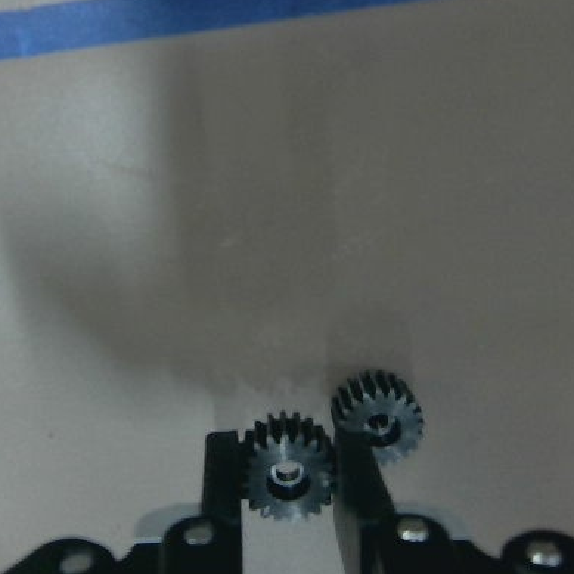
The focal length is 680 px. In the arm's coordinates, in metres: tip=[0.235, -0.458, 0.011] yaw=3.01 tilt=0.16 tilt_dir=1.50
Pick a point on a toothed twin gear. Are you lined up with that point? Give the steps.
Toothed twin gear: pixel (374, 405)
Going straight down, the gripper lands at: (285, 474)
Offset right in the image ≈ 0.023 m
Offset up in the image ≈ 0.011 m
Image right, in the arm's axes = (cos(yaw), sin(yaw)) = (cos(3.01), sin(3.01)) = (-0.991, 0.131)
Image up, in the arm's axes = (-sin(yaw), cos(yaw)) = (-0.131, -0.991)
Move = offset right × image right + offset up × image up = 0.023 × (-0.991, 0.131) + 0.011 × (-0.131, -0.991) = (-0.024, -0.008) m
Goal = tip + move = (0.235, -0.458) + (-0.024, -0.008) = (0.211, -0.466) m
Distance to move = √((-0.024)² + (-0.008)²) = 0.025 m
Lined up (within 0.02 m)? 0.025 ≥ 0.02, so no
